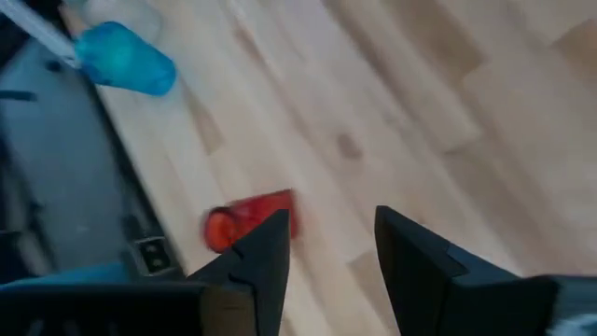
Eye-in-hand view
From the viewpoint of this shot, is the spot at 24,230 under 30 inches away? No
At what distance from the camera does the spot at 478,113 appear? About 11.0 inches
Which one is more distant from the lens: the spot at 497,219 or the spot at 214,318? The spot at 497,219
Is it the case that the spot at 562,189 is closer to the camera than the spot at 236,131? Yes
